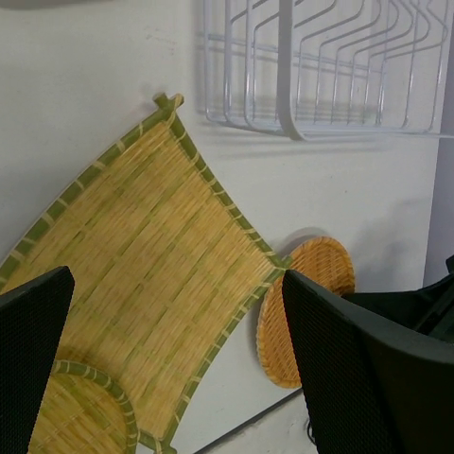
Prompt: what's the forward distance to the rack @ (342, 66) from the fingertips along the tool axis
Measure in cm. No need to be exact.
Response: 33

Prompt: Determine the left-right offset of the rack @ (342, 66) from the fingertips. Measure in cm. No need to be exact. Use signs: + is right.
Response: +17

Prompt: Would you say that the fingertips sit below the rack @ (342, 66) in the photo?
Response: yes

